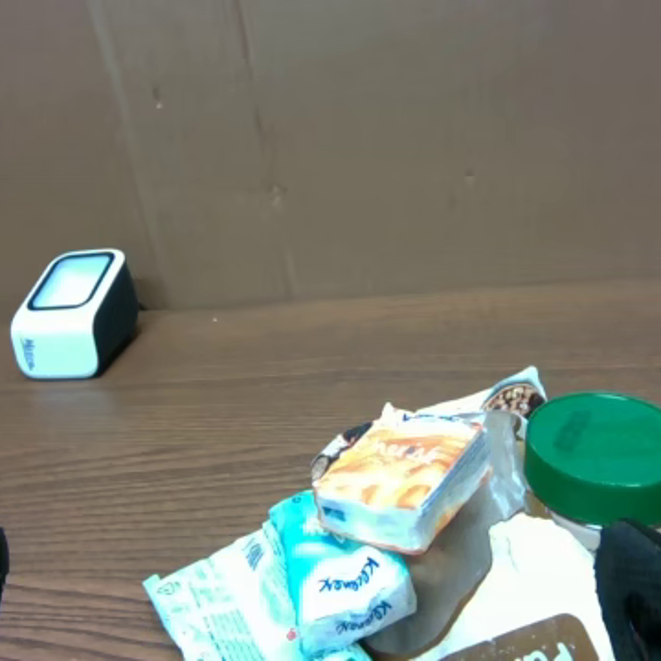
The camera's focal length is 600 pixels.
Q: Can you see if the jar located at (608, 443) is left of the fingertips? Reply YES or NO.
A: NO
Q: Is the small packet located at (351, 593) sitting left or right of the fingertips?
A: right
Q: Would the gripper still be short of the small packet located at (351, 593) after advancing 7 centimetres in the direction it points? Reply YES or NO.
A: YES
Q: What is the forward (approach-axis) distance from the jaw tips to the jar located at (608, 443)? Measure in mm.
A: 135 millimetres
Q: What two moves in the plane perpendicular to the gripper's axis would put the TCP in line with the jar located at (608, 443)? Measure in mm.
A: right 123 millimetres and down 76 millimetres
